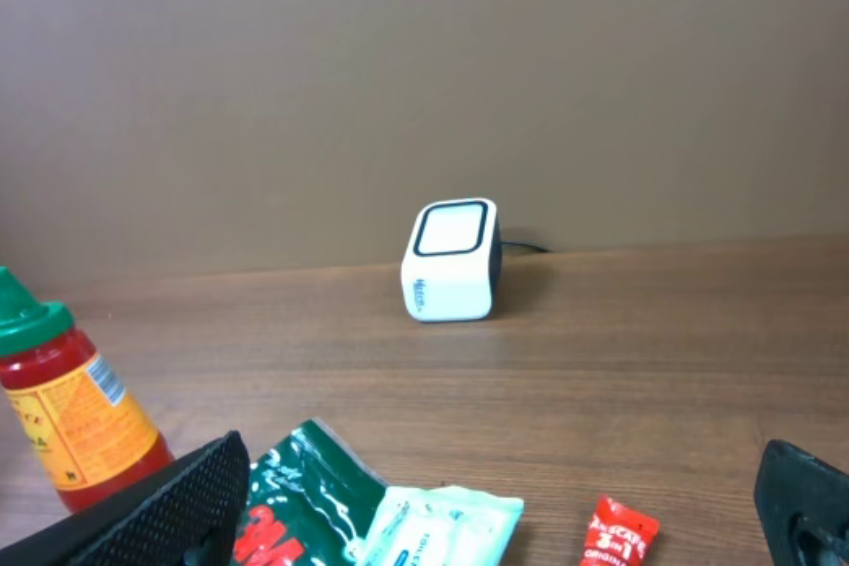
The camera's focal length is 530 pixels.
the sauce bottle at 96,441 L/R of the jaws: left
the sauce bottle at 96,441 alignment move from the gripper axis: 245 millimetres to the left; 152 millimetres down
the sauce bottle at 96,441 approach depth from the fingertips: 170 millimetres
